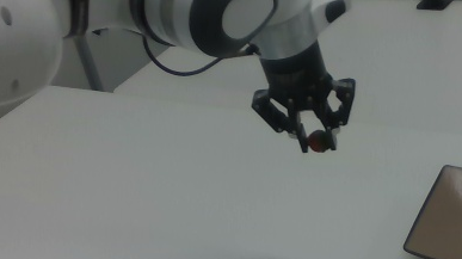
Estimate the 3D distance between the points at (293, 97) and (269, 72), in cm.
5.7
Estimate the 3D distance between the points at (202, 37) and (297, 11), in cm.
13.5
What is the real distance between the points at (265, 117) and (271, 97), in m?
0.035
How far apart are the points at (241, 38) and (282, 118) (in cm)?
23.6
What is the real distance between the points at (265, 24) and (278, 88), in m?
0.099
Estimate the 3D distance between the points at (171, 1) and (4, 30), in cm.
20.8
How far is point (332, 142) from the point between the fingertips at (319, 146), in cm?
2.8
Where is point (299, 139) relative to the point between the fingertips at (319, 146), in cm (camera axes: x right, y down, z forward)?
-2.8, -0.9, -2.0
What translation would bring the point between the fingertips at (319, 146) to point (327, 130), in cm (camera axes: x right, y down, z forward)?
0.9, -2.0, -3.7
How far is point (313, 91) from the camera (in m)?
0.903
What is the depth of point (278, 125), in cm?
95.0
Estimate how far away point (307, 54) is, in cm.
84.8
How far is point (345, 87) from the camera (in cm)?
89.9
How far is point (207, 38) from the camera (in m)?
0.724
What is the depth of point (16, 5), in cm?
56.3
